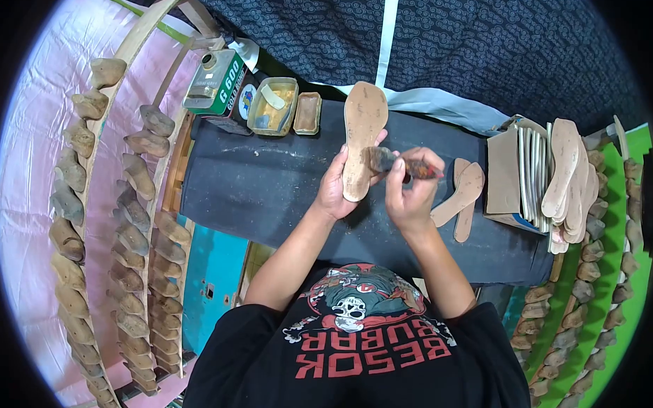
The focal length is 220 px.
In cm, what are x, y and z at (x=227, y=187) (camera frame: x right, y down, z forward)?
(-30.3, -5.1, 61.2)

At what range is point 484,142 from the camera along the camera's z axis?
53.9 centimetres

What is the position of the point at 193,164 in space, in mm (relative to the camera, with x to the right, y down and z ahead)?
(-453, -134, 629)

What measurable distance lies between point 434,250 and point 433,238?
2.0 cm

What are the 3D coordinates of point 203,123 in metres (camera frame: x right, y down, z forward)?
(-0.424, -0.277, 0.620)

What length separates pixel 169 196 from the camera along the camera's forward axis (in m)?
0.62

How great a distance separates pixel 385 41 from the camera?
0.43 metres

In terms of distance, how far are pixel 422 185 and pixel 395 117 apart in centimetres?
40.5

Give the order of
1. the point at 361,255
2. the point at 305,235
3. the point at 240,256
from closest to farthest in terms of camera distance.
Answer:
the point at 305,235, the point at 361,255, the point at 240,256

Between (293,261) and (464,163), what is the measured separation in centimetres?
54.3

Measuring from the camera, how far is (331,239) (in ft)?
1.89

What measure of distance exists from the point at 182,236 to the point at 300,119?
1.776 feet

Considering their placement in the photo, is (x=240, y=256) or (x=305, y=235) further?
(x=240, y=256)

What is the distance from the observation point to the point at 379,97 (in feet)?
1.25

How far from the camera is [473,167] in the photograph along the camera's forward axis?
527 mm

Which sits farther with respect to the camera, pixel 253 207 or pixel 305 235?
pixel 253 207

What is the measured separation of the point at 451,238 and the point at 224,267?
0.91 meters

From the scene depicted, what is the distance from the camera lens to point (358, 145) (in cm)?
35.9

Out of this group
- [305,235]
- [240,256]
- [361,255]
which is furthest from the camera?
[240,256]

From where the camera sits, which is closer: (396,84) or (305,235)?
(305,235)

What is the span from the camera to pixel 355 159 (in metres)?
0.36

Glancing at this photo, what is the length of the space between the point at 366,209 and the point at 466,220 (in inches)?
11.94

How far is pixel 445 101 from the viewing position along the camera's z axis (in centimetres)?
68.1
